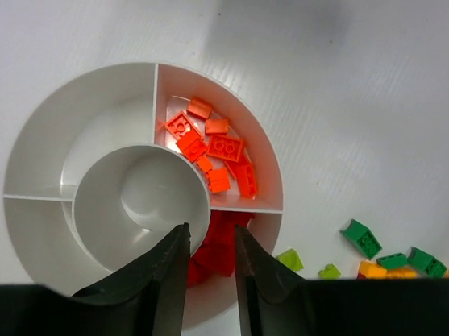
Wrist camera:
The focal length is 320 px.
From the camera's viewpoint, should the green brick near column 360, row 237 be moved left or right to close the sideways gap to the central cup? left
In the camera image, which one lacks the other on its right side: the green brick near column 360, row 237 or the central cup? the green brick
